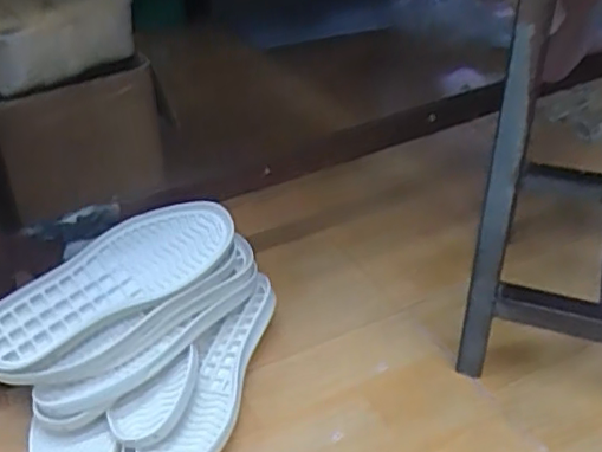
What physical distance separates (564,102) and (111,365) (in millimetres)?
1000

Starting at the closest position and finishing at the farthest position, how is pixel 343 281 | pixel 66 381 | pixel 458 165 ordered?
pixel 66 381, pixel 343 281, pixel 458 165

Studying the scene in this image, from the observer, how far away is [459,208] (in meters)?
1.07

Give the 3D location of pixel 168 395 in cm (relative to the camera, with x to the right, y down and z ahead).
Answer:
(-14.4, 18.4, 77.8)

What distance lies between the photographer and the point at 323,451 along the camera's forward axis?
2.497 feet

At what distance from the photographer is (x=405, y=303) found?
0.96 meters

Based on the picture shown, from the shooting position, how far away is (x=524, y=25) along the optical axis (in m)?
0.59

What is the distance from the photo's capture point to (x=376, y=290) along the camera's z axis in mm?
986

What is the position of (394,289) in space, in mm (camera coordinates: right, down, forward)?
(126, 86, 987)

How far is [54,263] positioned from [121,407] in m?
0.17

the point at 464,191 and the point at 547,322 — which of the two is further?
the point at 464,191

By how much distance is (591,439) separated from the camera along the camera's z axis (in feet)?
2.54

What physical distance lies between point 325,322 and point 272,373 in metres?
0.11

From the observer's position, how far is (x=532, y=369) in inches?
33.76

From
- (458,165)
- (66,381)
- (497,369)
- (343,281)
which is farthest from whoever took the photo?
(458,165)

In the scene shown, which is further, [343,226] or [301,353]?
[343,226]

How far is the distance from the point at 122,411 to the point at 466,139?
2.152ft

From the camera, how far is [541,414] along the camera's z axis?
2.624 ft

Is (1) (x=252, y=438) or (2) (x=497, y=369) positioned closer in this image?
(1) (x=252, y=438)

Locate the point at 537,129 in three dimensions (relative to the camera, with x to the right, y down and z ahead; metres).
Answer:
(0.420, -0.171, 1.308)

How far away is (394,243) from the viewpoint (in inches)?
42.05

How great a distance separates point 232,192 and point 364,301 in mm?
232

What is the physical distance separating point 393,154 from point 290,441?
1.749ft
